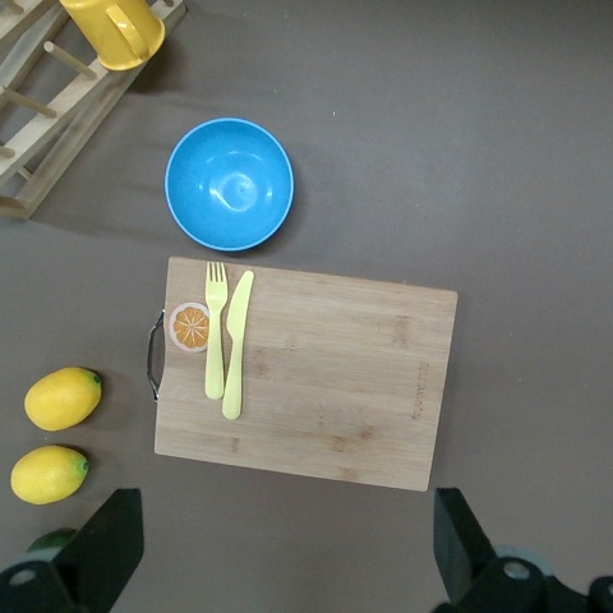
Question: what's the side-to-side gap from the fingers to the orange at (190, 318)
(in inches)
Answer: 5.5 to the left

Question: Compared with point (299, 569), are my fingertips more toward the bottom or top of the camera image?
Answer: top

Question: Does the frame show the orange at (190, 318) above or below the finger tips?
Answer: above

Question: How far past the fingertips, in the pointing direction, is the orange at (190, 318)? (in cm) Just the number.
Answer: 40.5

